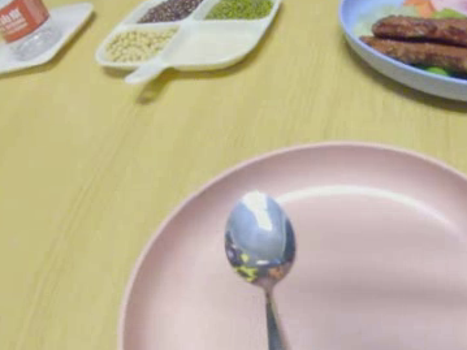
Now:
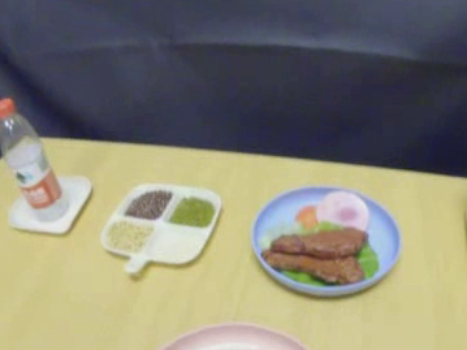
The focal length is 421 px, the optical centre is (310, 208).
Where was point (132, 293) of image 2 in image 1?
[142, 117]
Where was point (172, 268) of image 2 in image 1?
[207, 76]
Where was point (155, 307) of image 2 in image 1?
[176, 135]
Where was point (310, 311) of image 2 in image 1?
[453, 123]
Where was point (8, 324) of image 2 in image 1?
out of view
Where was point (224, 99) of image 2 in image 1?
out of view
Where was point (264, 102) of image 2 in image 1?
out of view
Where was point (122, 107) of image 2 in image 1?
out of view
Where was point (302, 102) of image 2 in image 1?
out of view
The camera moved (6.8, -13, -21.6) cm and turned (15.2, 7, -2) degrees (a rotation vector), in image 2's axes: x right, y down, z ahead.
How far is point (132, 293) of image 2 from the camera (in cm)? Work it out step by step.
Match in image 1: (142, 117)
Lens distortion: too large to triangulate
Depth ~ 49.4 cm
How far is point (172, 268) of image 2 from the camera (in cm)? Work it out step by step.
Match in image 1: (207, 76)
Lens distortion: too large to triangulate
Depth ~ 53.6 cm
